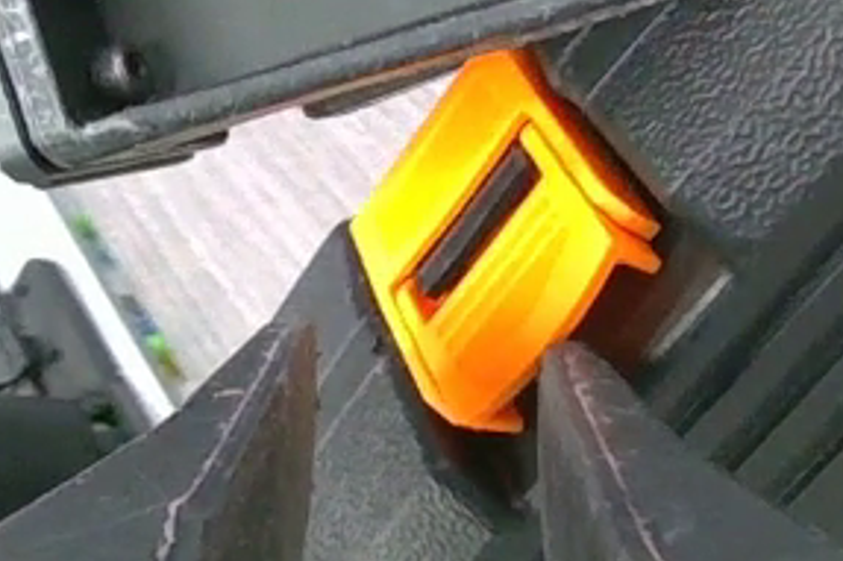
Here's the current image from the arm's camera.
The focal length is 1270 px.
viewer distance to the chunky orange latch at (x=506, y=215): 6 inches.
